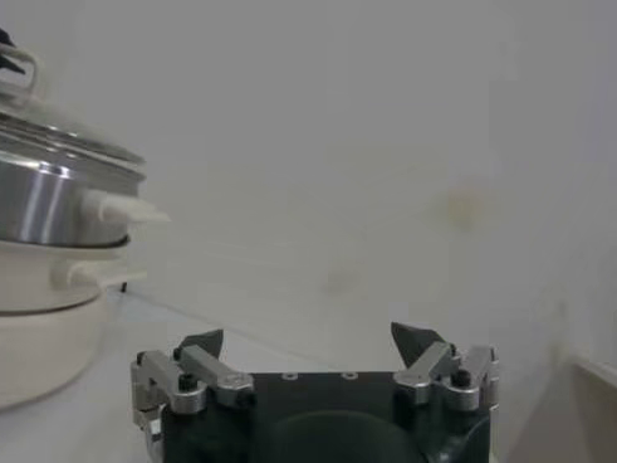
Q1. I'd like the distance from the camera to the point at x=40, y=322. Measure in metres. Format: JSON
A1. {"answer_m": 0.328}

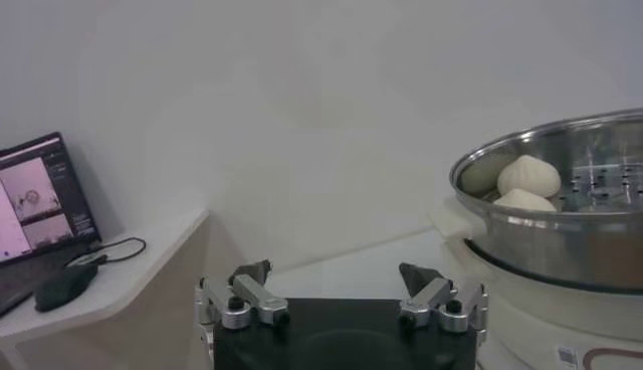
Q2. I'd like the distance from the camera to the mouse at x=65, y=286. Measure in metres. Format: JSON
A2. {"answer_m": 0.485}

